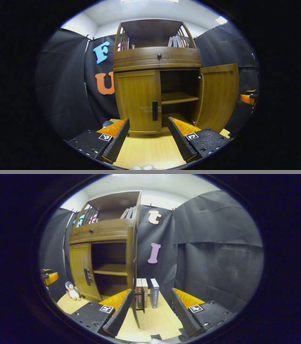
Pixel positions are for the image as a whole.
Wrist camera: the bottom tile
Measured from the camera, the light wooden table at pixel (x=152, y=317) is 40.7 centimeters away.
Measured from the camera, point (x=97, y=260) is 68.4 centimeters away.
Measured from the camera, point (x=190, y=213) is 66.5 centimeters away.
